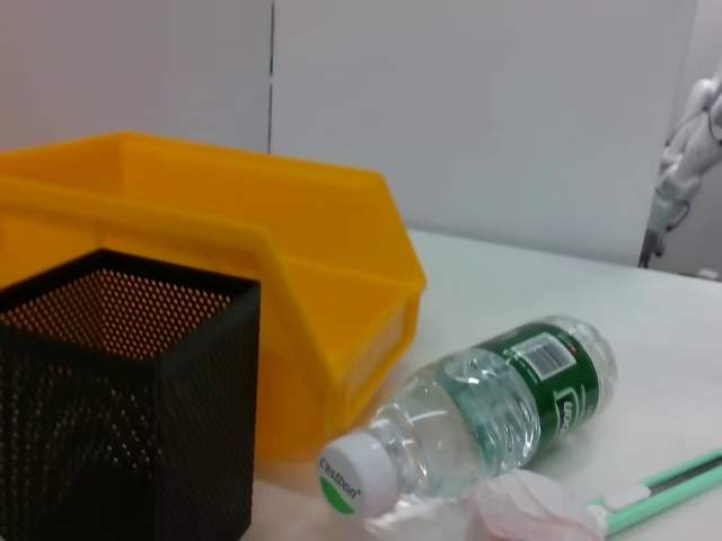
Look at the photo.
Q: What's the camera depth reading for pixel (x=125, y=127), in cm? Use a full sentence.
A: The estimated depth of pixel (x=125, y=127) from the camera is 53.9 centimetres.
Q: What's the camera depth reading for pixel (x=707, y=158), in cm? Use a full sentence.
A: The estimated depth of pixel (x=707, y=158) from the camera is 164.9 centimetres.
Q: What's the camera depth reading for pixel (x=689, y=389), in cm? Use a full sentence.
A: The estimated depth of pixel (x=689, y=389) from the camera is 43.4 centimetres.
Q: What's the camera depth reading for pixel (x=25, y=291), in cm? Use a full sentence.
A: The estimated depth of pixel (x=25, y=291) from the camera is 23.6 centimetres.
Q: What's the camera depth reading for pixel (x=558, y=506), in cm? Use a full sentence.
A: The estimated depth of pixel (x=558, y=506) from the camera is 24.0 centimetres.
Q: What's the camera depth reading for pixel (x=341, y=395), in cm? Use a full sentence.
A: The estimated depth of pixel (x=341, y=395) from the camera is 29.5 centimetres.
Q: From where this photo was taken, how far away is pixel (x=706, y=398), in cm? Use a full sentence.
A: From the viewpoint of this photo, pixel (x=706, y=398) is 42.4 centimetres away.
